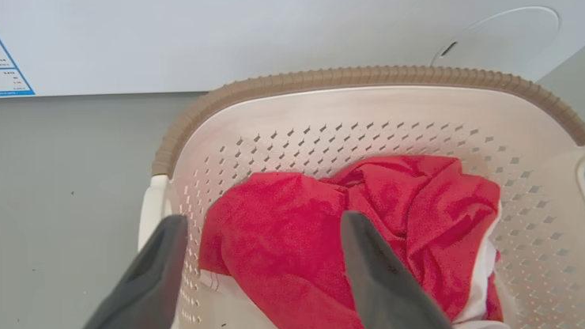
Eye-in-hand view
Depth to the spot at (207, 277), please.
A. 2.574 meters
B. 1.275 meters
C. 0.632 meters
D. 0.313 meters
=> D. 0.313 meters
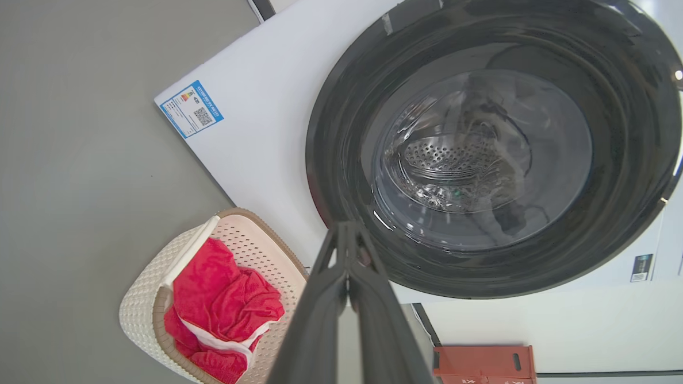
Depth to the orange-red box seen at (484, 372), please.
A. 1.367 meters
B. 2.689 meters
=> A. 1.367 meters
